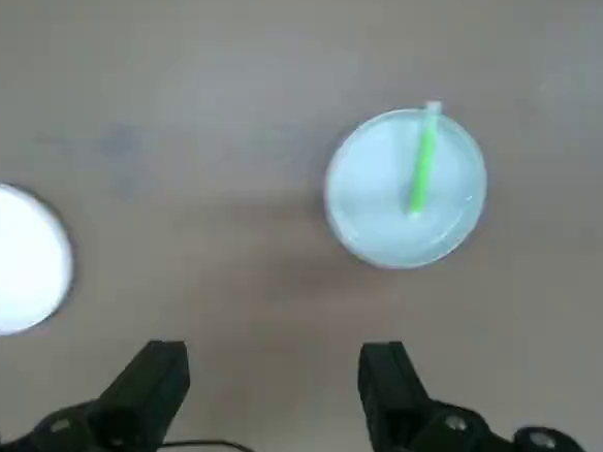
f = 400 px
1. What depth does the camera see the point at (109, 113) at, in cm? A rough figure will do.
approx. 46 centimeters
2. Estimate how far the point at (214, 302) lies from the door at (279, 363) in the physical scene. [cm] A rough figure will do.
not found
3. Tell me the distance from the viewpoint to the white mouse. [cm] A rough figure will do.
not in this picture
